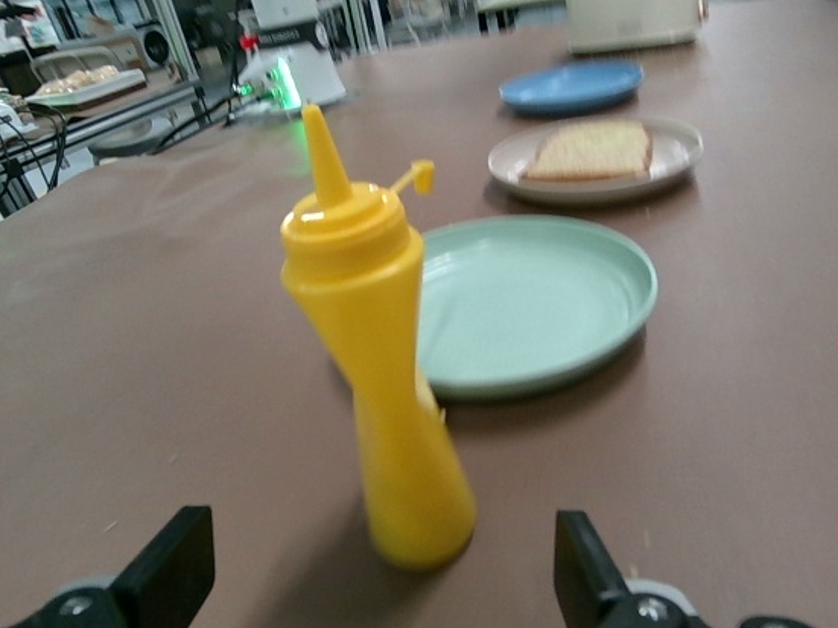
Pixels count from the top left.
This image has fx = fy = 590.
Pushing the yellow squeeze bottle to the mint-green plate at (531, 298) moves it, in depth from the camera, farther
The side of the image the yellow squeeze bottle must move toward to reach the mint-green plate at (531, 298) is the right.
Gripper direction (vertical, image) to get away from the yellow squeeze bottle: down.
